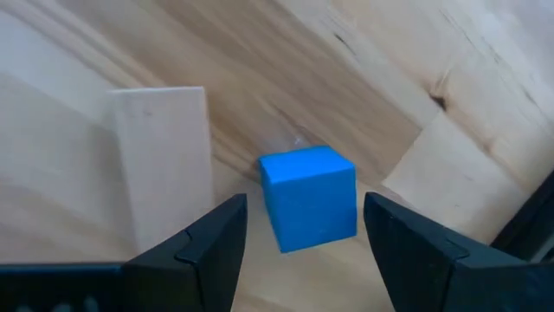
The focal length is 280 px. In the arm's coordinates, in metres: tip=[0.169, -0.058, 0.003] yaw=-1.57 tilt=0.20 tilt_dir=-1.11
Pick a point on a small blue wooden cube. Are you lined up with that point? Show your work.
Small blue wooden cube: pixel (309, 197)
Spot straight below the gripper: (307, 204)
Error right in the image: about -0.002 m
Error up in the image: about 0.007 m
Image right, in the arm's axes = (cos(yaw), sin(yaw)) = (cos(-1.57), sin(-1.57)) = (0.001, -1.000)
Image up, in the arm's axes = (-sin(yaw), cos(yaw)) = (1.000, 0.001)
Move = error right * image right + error up * image up = -0.002 * (0.001, -1.000) + 0.007 * (1.000, 0.001) = (0.007, 0.002) m
New position = tip + move = (0.169, -0.058) + (0.007, 0.002) = (0.176, -0.056) m
Distance to move = sqrt(0.007^2 + 0.002^2) = 0.007 m
Lined up (within 0.02 m)? 0.007 < 0.02, so yes
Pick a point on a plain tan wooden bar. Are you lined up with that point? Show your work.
Plain tan wooden bar: pixel (160, 156)
Spot straight below the gripper: (307, 204)
Error right in the image: about -0.054 m
Error up in the image: about 0.020 m
Image right, in the arm's axes = (cos(yaw), sin(yaw)) = (cos(-1.57), sin(-1.57)) = (0.001, -1.000)
Image up, in the arm's axes = (-sin(yaw), cos(yaw)) = (1.000, 0.001)
Move = error right * image right + error up * image up = -0.054 * (0.001, -1.000) + 0.020 * (1.000, 0.001) = (0.020, 0.054) m
New position = tip + move = (0.169, -0.058) + (0.020, 0.054) = (0.189, -0.004) m
Distance to move = sqrt(0.020^2 + 0.054^2) = 0.058 m
Lined up (within 0.02 m)? 0.058 >= 0.02, so no
